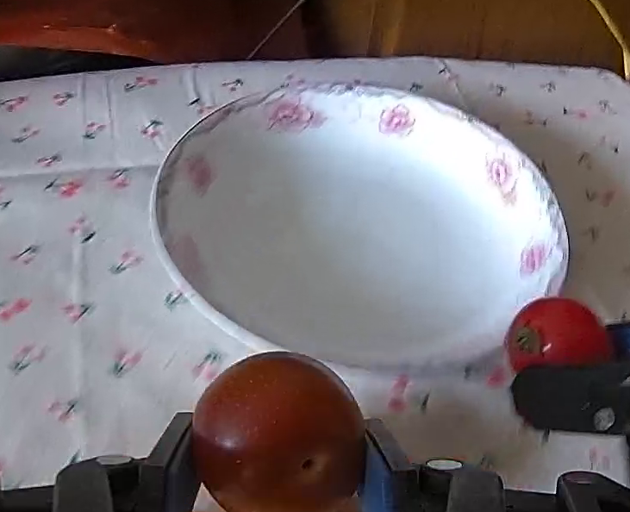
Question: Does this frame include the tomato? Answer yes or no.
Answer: Yes.

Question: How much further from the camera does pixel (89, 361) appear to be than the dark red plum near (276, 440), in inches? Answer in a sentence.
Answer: It's 4.5 in deeper.

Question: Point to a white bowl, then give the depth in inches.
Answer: (360, 219), 12.1 in

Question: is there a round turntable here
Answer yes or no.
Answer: No.

